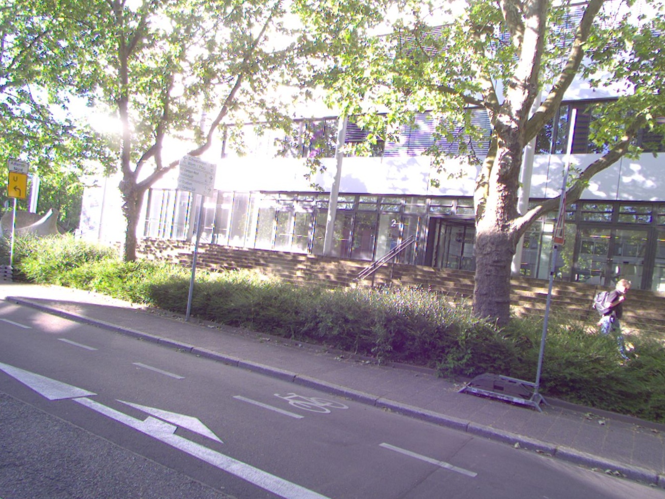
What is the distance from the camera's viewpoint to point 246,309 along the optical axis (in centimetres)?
1082

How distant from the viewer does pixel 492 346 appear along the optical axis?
7.92 metres

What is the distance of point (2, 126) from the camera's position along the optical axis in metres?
22.2

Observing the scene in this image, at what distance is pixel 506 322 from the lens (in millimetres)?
8555

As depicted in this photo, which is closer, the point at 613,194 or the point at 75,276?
the point at 75,276

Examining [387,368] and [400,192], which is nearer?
[387,368]

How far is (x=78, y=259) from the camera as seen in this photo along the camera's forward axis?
589 inches

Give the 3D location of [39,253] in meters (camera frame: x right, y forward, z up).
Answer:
(-8.74, 15.10, -0.14)

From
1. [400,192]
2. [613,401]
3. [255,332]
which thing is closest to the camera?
[613,401]

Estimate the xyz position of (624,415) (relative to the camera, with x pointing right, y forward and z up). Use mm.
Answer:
(4060, 6825, -2221)

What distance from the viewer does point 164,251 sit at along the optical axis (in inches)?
937

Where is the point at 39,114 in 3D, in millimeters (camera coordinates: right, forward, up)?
(-12175, 21299, 5398)

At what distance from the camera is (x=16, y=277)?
49.9ft

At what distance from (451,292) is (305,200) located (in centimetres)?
1709

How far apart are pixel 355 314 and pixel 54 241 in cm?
1138

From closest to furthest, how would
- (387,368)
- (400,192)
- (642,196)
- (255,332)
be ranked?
1. (387,368)
2. (255,332)
3. (642,196)
4. (400,192)

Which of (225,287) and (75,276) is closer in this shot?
(225,287)

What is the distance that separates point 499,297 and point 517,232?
1.10 meters

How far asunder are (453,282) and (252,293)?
302 inches

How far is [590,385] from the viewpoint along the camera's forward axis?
23.5 feet

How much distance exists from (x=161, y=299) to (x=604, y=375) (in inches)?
380

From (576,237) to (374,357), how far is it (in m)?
21.9

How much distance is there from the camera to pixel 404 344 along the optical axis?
8.90 m
